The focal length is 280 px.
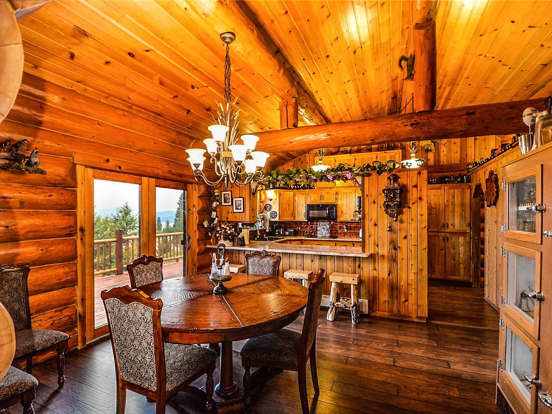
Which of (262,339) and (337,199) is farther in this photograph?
(337,199)

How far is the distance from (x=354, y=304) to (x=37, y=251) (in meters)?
3.82

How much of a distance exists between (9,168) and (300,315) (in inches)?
147

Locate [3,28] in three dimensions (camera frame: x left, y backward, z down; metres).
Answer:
(0.54, -0.54, -0.35)

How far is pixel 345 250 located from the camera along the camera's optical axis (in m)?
4.47

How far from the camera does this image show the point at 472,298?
4.94 metres

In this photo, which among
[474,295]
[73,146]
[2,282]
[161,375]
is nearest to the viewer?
[161,375]

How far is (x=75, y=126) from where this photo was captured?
120 inches

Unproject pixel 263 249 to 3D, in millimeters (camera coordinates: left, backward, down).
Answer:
(206, -4559, 705)

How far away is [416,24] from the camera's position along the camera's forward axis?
283 cm

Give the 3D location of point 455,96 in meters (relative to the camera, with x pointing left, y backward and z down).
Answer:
(-3.23, -4.96, -1.99)

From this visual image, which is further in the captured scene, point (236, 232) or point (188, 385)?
point (236, 232)

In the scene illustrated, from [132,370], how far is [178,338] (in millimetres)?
375

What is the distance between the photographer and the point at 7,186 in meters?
2.59

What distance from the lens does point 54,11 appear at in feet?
6.87

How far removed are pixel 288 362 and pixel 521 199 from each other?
2078 mm

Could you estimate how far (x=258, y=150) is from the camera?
4.04 metres

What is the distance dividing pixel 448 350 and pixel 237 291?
2.46m

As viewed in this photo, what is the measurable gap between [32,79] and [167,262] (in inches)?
149

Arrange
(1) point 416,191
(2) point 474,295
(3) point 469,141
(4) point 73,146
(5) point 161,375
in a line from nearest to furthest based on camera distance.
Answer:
1. (5) point 161,375
2. (4) point 73,146
3. (1) point 416,191
4. (2) point 474,295
5. (3) point 469,141

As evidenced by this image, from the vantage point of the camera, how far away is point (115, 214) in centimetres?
373

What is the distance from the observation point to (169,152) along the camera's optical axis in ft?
14.4

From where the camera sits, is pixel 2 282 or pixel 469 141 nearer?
pixel 2 282
